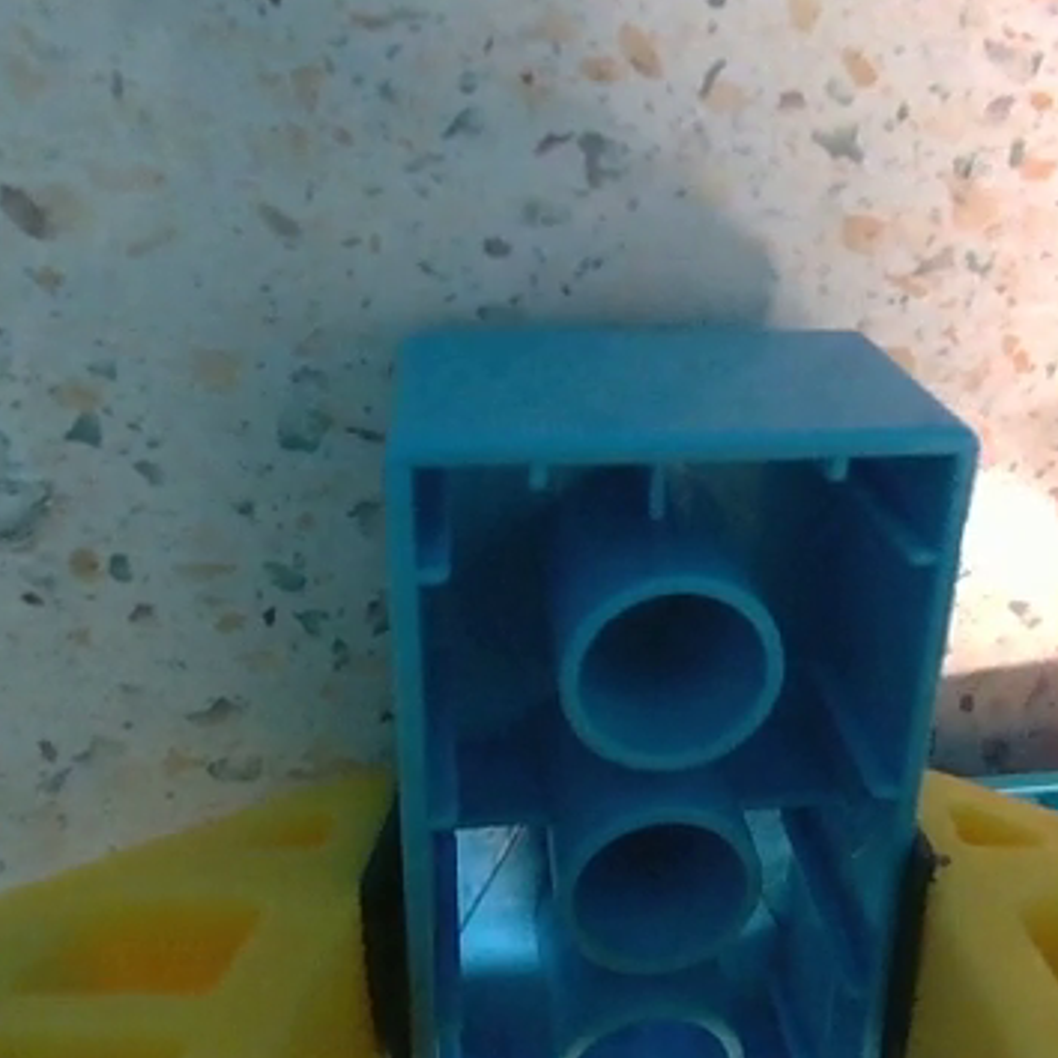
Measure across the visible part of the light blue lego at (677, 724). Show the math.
Physical size ≈ 3.2 cm
Edges: (398, 724), (927, 724)
Size in pixels = 927 − 398 = 529 px
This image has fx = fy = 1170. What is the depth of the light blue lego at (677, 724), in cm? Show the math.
Depth = focal length × physical size ÷ size in pixels = 1170 × 3.2 ÷ 529 = 7.1 cm
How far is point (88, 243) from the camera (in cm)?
7.4
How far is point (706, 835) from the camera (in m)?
0.08
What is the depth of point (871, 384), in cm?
7.3
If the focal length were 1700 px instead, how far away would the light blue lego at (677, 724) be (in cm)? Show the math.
Depth = focal length × physical size ÷ size in pixels = 1700 × 3.2 ÷ 529 = 10.3 cm
